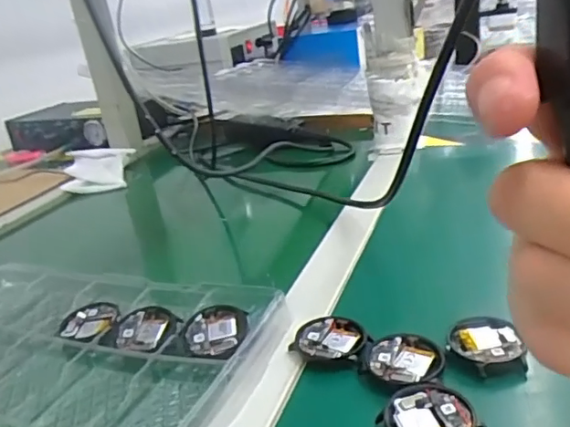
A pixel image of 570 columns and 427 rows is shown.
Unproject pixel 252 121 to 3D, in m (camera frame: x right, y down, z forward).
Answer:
(-0.049, -0.140, 0.836)

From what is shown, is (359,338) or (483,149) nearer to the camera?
(359,338)

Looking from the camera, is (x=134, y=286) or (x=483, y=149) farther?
(x=483, y=149)

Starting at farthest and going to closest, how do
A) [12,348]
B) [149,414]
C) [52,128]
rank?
[52,128]
[12,348]
[149,414]

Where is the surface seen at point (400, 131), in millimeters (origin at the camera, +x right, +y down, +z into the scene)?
(149, -106, 710)

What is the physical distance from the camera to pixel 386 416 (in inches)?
11.16

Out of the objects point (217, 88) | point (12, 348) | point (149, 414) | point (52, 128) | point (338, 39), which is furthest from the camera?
point (338, 39)

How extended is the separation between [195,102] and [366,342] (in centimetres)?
68.7

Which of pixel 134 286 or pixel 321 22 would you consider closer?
pixel 134 286

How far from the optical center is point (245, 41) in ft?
4.451

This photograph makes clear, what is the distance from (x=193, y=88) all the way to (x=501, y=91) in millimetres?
914

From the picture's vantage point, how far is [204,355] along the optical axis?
356 mm

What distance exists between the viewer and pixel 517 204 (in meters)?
0.141

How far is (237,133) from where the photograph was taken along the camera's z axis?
843mm

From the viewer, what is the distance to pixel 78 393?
357mm

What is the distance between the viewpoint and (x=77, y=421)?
334 millimetres

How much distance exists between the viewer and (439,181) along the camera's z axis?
0.735 metres

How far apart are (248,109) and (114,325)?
0.527 meters

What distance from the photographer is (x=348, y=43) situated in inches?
42.58

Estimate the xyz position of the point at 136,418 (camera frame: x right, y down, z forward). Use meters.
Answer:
(-0.087, 0.120, 0.323)

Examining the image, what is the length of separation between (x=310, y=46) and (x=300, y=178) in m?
0.476

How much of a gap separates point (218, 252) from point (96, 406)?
759 millimetres

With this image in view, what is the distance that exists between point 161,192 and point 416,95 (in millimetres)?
534
